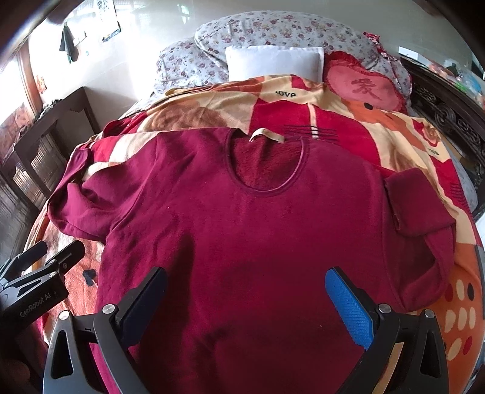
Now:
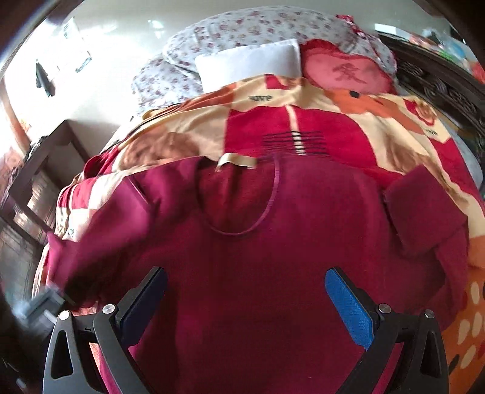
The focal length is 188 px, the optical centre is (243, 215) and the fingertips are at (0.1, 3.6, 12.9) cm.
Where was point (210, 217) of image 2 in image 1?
[241, 174]
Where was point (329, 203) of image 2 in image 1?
[341, 179]
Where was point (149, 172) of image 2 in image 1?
[184, 133]
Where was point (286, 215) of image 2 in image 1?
[307, 181]
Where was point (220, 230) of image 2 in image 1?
[249, 186]
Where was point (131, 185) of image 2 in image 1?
[163, 142]
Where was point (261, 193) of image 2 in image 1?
[287, 162]
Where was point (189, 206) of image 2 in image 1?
[221, 164]
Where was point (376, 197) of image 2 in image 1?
[379, 182]
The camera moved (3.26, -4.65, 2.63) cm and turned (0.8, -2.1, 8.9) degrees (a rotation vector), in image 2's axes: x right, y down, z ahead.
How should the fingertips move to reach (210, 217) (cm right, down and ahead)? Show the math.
In image 1: (241, 174)
Lens distortion: small
With the camera's turn undone = (241, 174) rotated by (-0.8, 2.1, -8.9) degrees = (242, 177)
Shift in y = 177 - 217 = -40 px
Pixels from centre = 177 - 215 = -38 px
Depth = (focal length * move down - pixels from centre * move ahead) / shift = (188 * (-4.65) - (-38) * 2.63) / (-40) = (-874.2 - (-99.94)) / (-40) = -774.26 / (-40) = 19.4 cm
Right of the camera = (x - centre x) * depth / focal length = (210 - 243) * 19.4 / 188 = -3.4 cm
Down from the camera = (y - centre y) * depth / focal length = (217 - 215) * 19.4 / 188 = 0.2 cm
Offset = (right, down, depth) - fingertips = (-3.4, 0.2, 19.4) - (0.1, 3.6, 12.9) = (-3.5, -3.4, 6.5) cm
If I closed now, would that point be between the fingertips? no
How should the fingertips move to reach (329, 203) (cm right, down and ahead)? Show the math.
In image 1: (341, 179)
Lens distortion: too large to triangulate
Depth by eye ~ 16.5 cm
Right of the camera ~ 8.1 cm
Down from the camera ~ -1.1 cm
Offset = (right, down, depth) - fingertips = (8.1, -1.1, 16.5) - (0.1, 3.6, 12.9) = (8.0, -4.7, 3.6) cm
If I closed now, would that point be between the fingertips? no
